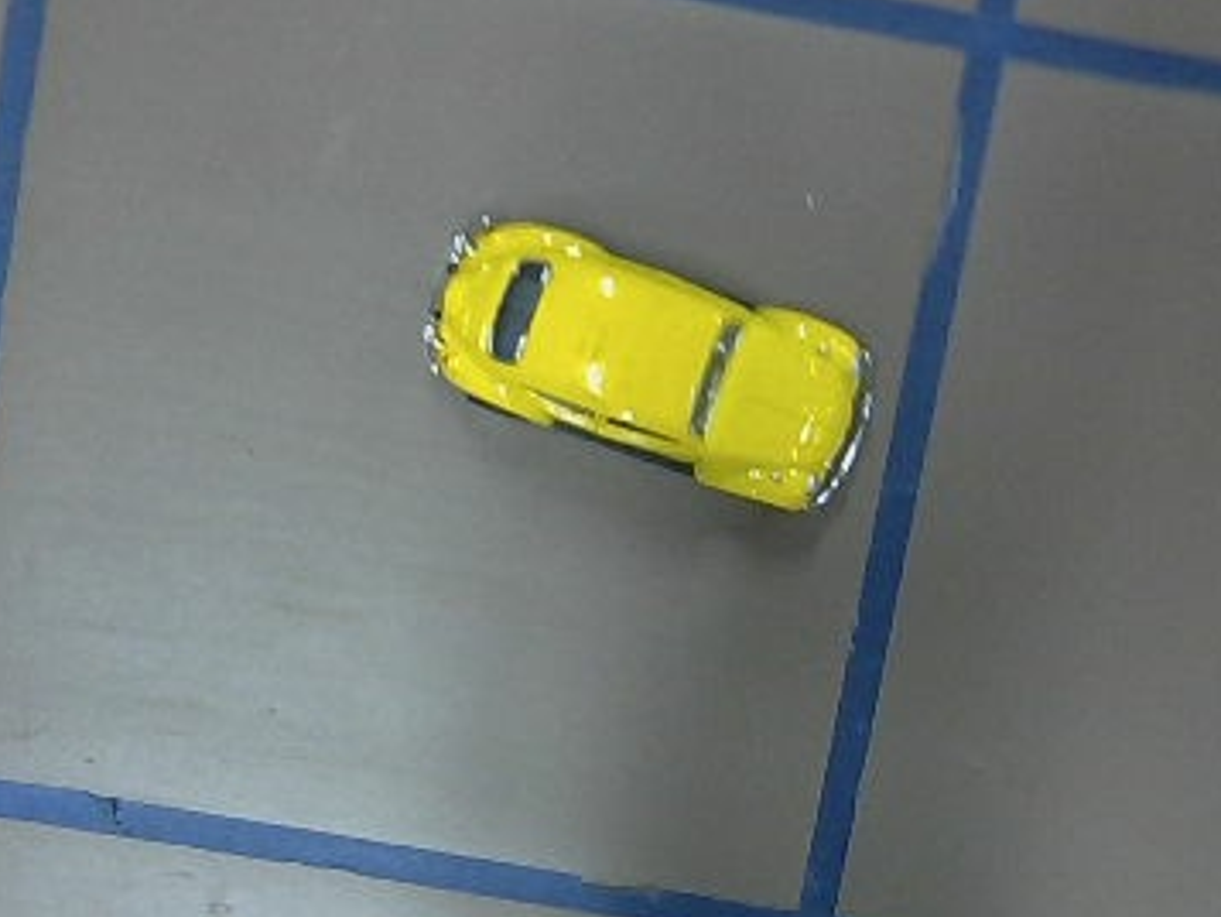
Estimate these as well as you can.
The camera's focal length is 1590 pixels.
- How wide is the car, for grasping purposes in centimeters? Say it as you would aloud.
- Five centimetres
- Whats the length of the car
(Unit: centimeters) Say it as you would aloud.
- Twelve centimetres
